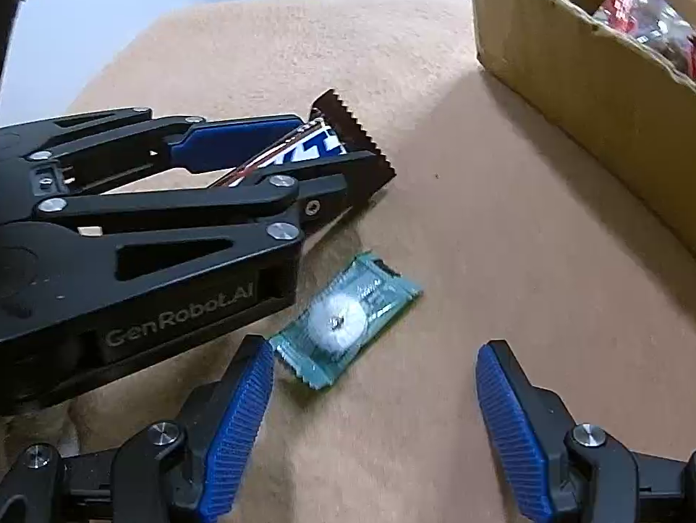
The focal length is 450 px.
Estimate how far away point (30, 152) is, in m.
0.107
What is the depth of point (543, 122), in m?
0.165
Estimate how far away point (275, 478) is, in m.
0.114
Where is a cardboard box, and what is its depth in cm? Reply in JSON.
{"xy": [606, 91], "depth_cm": 11.6}
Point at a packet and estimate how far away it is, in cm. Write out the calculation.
Pixel: (369, 294)
Edge pixels: (292, 370), (392, 270)
Apparent size = sqrt((392 - 292)**2 + (370 - 270)**2) = 141 px
Actual size ~ 4.4 cm
Depth = focal length * actual size / apparent size = 450 * 4.4 / 141 = 14.0 cm
